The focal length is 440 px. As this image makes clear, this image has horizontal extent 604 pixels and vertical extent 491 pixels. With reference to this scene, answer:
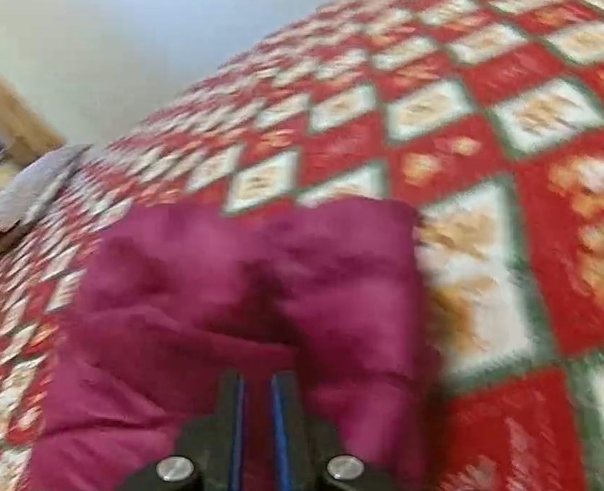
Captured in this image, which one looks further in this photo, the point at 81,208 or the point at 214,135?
the point at 81,208

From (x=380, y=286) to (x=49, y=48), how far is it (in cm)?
253.6

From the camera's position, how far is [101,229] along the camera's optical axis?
753 millimetres

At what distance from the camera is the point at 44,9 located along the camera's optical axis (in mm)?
1824

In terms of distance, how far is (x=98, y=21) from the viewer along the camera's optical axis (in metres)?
1.918

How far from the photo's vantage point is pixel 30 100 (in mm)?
1943

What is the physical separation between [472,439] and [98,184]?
3.771ft

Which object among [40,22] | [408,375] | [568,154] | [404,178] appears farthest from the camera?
[40,22]

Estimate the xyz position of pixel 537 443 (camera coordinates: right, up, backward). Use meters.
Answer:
(0.102, -0.080, -0.151)

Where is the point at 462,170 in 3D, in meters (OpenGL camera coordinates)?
(0.121, 0.056, -0.310)

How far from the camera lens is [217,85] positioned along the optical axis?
1125 mm

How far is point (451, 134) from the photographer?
35.0 cm

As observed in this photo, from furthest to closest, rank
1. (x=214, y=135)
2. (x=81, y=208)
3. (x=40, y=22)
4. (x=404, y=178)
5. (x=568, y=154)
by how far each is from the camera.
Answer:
(x=40, y=22)
(x=81, y=208)
(x=214, y=135)
(x=404, y=178)
(x=568, y=154)

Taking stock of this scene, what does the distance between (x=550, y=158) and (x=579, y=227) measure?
0.071 m

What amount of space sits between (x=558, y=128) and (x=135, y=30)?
2.249 m

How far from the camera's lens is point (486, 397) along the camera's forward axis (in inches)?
7.13

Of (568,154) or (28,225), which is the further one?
(28,225)

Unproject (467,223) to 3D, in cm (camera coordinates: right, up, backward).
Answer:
(10.7, 1.5, -27.0)

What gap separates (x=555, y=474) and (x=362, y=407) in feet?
0.292

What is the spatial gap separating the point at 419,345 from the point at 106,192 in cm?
94.2

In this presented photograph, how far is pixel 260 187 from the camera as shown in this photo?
47.8cm

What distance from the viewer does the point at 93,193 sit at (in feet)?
3.408

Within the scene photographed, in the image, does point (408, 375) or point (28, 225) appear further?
point (28, 225)
